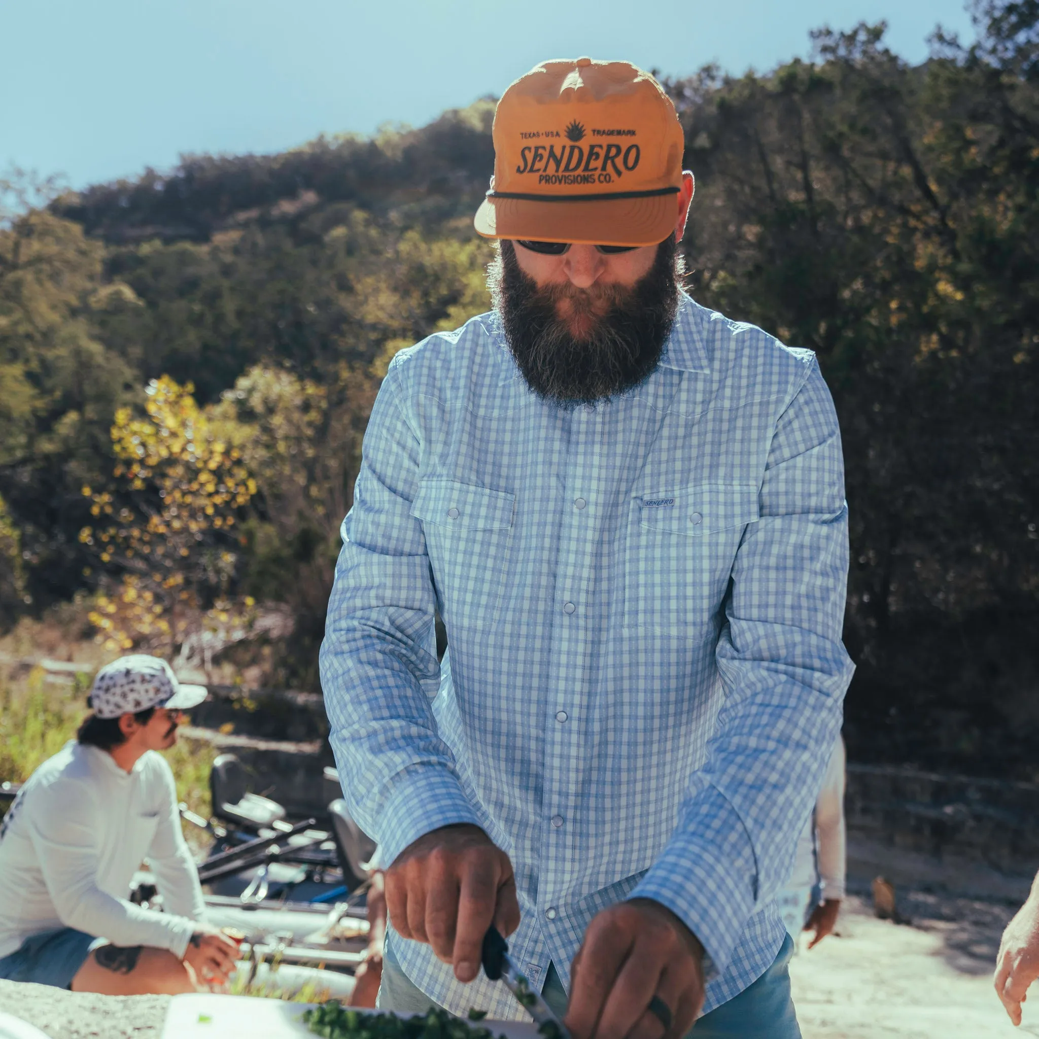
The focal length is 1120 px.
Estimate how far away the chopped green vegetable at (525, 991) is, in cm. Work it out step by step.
Opposite edges: (520, 973), (535, 1014)
Actual size ≈ 4.6 cm
Size in pixels = √((535 - 520)² + (1014 - 973)²) = 44 px
Distance = focal length × actual size / size in pixels = 1120 × 4.6 / 44 = 117.1 cm
